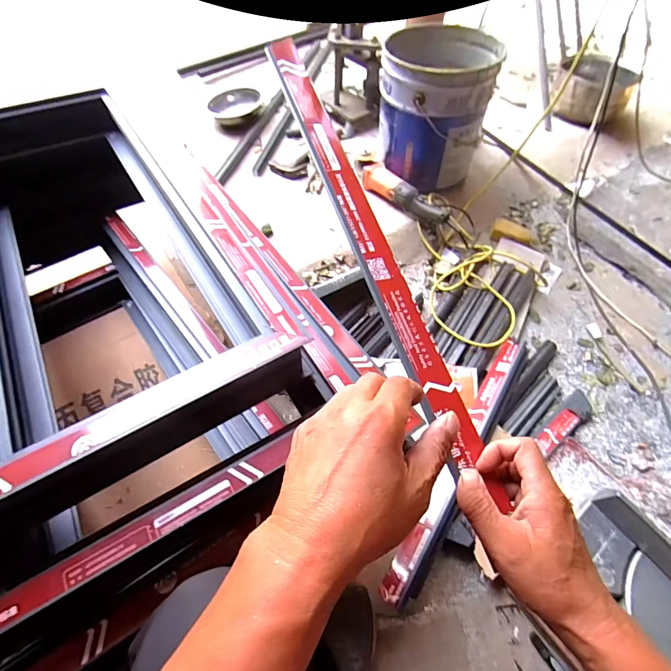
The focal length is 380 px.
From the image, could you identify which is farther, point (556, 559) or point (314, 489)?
point (556, 559)

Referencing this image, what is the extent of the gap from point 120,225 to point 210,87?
90.4cm

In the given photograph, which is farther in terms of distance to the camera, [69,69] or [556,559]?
[69,69]

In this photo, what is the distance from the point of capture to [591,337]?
37.77 inches

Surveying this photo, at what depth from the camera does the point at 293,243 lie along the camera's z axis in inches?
38.45

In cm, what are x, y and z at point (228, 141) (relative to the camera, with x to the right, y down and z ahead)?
(-34.2, -61.9, 122.6)

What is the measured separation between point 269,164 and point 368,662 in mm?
1190

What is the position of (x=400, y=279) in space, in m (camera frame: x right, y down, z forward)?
(0.067, -0.058, 0.398)

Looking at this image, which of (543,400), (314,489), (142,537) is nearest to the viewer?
(314,489)

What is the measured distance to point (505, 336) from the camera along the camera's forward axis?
88.6cm

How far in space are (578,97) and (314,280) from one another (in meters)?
1.201

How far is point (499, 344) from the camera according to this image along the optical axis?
0.880 metres

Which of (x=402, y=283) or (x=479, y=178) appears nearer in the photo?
(x=402, y=283)

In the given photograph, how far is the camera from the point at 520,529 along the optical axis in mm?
292

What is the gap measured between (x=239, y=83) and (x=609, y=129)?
50.64 inches

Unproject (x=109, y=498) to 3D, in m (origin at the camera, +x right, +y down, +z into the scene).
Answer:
(-0.391, 0.282, 0.663)

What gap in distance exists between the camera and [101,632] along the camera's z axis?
1.165 ft

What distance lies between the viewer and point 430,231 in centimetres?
102.6

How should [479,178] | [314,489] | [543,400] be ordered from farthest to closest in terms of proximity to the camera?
[479,178], [543,400], [314,489]

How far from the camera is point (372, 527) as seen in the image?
22.0 centimetres

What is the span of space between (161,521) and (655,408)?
3.411ft

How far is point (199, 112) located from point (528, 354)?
1.305 metres

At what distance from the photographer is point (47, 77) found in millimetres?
1447
